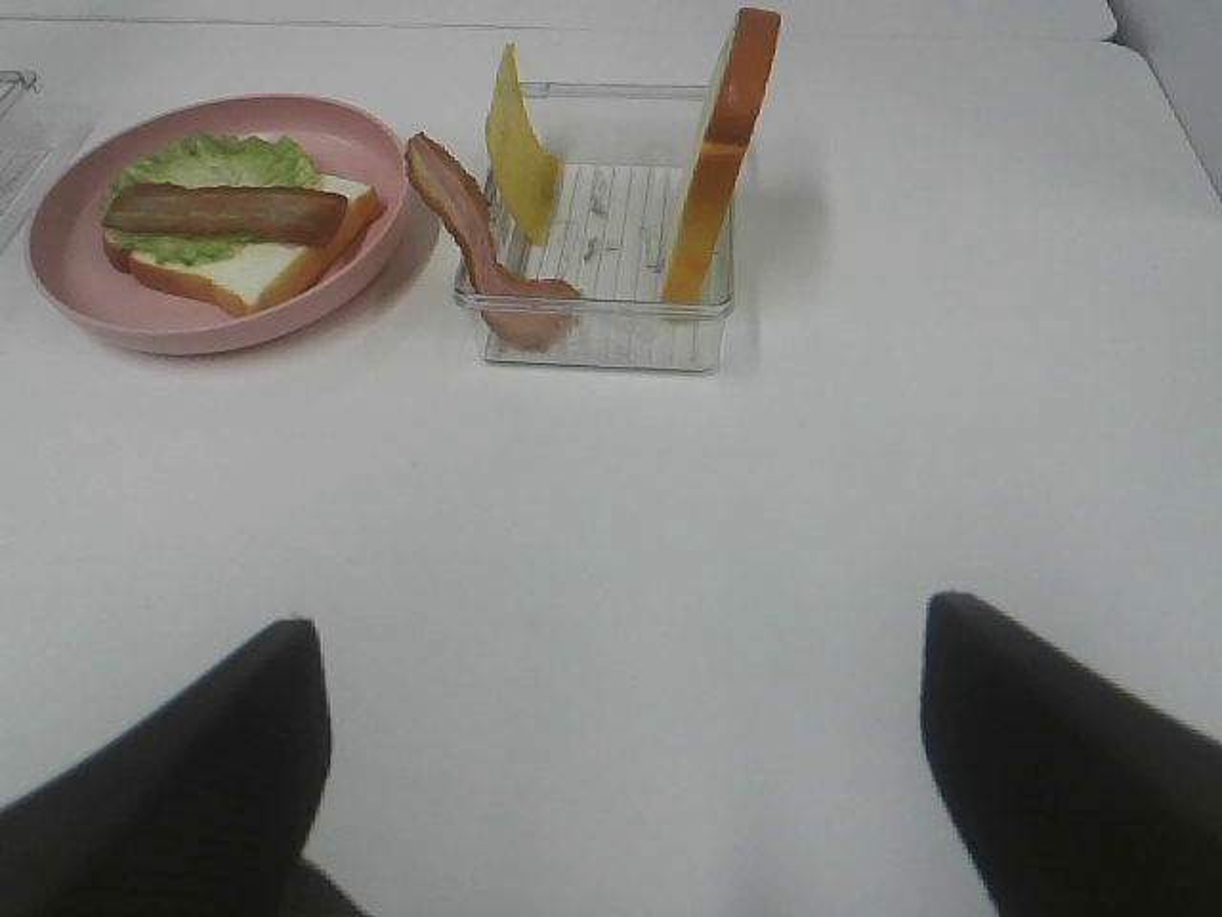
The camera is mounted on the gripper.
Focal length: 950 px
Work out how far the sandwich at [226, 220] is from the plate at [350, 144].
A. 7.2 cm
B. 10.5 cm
B

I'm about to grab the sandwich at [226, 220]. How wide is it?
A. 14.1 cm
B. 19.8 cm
A

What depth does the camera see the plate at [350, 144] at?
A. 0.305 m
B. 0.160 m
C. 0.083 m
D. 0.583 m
D

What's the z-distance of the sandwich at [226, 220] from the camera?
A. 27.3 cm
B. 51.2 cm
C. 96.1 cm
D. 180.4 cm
B

